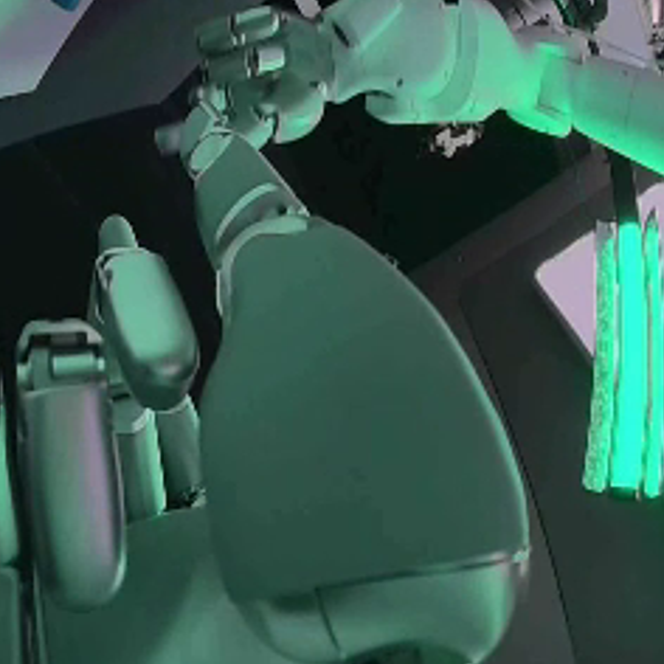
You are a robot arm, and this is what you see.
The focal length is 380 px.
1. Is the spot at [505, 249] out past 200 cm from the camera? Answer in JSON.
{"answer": true}
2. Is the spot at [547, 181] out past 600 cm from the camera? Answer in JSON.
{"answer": false}
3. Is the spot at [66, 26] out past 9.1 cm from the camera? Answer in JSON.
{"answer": true}
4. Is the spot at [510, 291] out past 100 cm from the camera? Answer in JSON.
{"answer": true}
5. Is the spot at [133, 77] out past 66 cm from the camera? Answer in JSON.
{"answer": false}
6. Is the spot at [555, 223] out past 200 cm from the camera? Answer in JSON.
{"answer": true}
